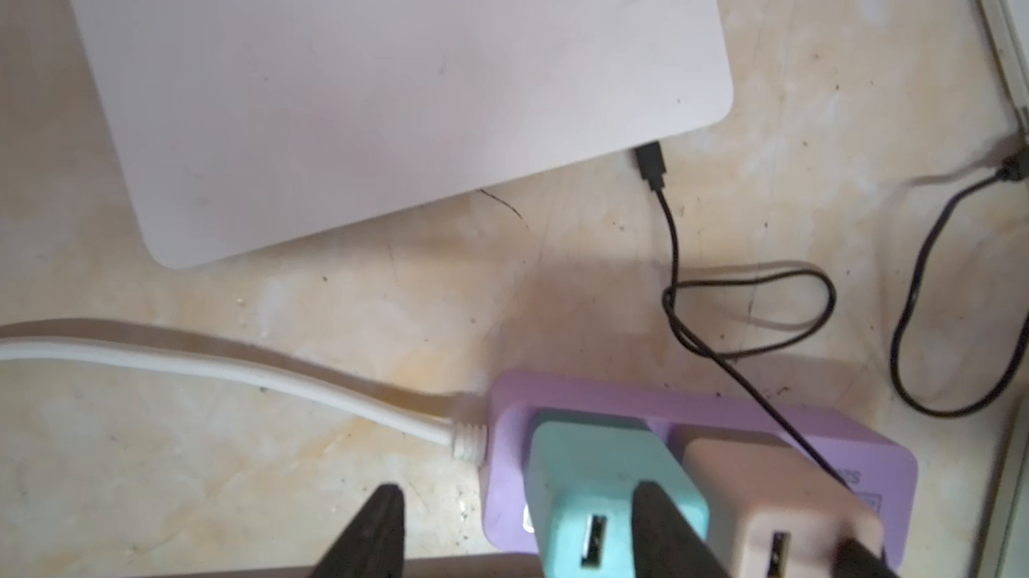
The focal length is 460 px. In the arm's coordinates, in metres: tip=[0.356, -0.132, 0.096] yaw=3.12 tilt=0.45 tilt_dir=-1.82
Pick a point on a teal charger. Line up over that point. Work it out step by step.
Teal charger: at (591, 459)
Where the gripper would land: (492, 399)
Gap right in the picture: about 0.024 m
Gap up in the picture: about -0.002 m
Picture right, in the arm's axes = (cos(yaw), sin(yaw)) = (cos(3.12), sin(3.12)) = (-1.000, 0.022)
Picture up, in the arm's axes = (-sin(yaw), cos(yaw)) = (-0.022, -1.000)
Move = gap right * picture right + gap up * picture up = 0.024 * (-1.000, 0.022) + (-0.002) * (-0.022, -1.000) = (-0.024, 0.003) m
Target = tip + move = (0.356, -0.132) + (-0.024, 0.003) = (0.332, -0.129) m
Distance to move = sqrt((-0.024)^2 + 0.003^2) = 0.024 m
Lined up to begin with (within 0.02 m)? 0.024 >= 0.02, so no
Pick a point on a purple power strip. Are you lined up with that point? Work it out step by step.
Purple power strip: at (871, 462)
Where the gripper would land: (492, 399)
Gap right in the picture: about 0.135 m
Gap up in the picture: about -0.023 m
Picture right, in the arm's axes = (cos(yaw), sin(yaw)) = (cos(3.12), sin(3.12)) = (-1.000, 0.022)
Picture up, in the arm's axes = (-sin(yaw), cos(yaw)) = (-0.022, -1.000)
Move = gap right * picture right + gap up * picture up = 0.135 * (-1.000, 0.022) + (-0.023) * (-0.022, -1.000) = (-0.134, 0.026) m
Target = tip + move = (0.356, -0.132) + (-0.134, 0.026) = (0.222, -0.106) m
Distance to move = sqrt((-0.134)^2 + 0.026^2) = 0.136 m
Lined up (within 0.02 m)? 0.136 >= 0.02, so no
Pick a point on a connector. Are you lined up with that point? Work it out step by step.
Connector: at (1021, 165)
Where the gripper would land: (492, 399)
Gap right in the picture: about 0.214 m
Gap up in the picture: about 0.079 m
Picture right, in the arm's axes = (cos(yaw), sin(yaw)) = (cos(3.12), sin(3.12)) = (-1.000, 0.022)
Picture up, in the arm's axes = (-sin(yaw), cos(yaw)) = (-0.022, -1.000)
Move = gap right * picture right + gap up * picture up = 0.214 * (-1.000, 0.022) + 0.079 * (-0.022, -1.000) = (-0.216, -0.074) m
Target = tip + move = (0.356, -0.132) + (-0.216, -0.074) = (0.140, -0.206) m
Distance to move = sqrt((-0.216)^2 + (-0.074)^2) = 0.228 m
Lined up (within 0.02 m)? 0.228 >= 0.02, so no
